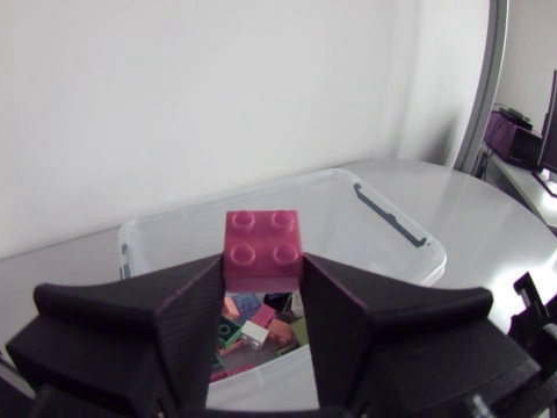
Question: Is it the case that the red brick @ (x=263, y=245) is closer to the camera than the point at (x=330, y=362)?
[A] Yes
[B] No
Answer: B

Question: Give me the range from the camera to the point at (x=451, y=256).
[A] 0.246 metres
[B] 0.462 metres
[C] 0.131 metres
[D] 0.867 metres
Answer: B

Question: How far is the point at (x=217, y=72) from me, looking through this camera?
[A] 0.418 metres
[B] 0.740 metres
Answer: A

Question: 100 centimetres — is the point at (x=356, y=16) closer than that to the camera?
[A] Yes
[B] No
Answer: A

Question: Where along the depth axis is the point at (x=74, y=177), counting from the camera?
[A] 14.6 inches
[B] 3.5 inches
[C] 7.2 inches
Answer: A

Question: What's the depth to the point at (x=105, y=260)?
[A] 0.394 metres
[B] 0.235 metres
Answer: A

